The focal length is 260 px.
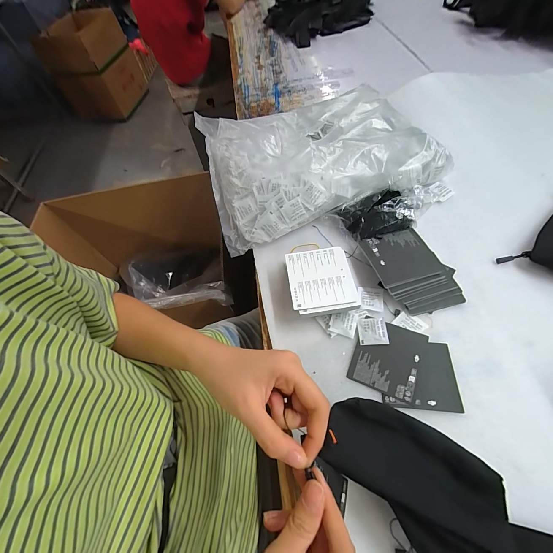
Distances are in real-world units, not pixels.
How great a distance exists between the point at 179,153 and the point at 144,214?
126.3cm

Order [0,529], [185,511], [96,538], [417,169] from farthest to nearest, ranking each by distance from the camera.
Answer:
[417,169] > [185,511] > [96,538] > [0,529]

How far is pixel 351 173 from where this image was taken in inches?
18.83

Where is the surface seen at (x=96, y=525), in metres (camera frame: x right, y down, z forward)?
(-0.134, 0.186, 0.196)

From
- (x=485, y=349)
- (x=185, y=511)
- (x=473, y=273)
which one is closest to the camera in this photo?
(x=185, y=511)

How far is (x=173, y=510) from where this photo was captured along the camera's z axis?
0.825 feet

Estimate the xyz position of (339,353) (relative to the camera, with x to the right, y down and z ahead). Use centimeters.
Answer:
(9.2, 11.2, 38.6)

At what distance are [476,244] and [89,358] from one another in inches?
23.15

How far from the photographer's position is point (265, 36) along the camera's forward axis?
116.8cm

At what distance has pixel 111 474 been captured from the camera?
0.213m

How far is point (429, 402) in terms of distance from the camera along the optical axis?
1.117 feet

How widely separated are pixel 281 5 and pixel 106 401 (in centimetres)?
176.8

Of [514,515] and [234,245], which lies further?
[234,245]

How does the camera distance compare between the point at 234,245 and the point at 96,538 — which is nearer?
the point at 96,538

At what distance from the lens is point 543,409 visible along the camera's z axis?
1.097 ft

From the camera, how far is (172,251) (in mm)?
1141

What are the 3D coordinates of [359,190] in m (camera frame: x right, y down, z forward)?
(0.158, -0.164, 0.502)

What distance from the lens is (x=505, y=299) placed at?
1.350 feet

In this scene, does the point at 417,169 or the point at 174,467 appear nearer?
the point at 174,467

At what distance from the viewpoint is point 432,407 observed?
33.8cm

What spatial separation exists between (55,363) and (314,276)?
315mm

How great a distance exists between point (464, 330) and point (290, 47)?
3.960 feet

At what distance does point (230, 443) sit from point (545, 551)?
0.335 metres
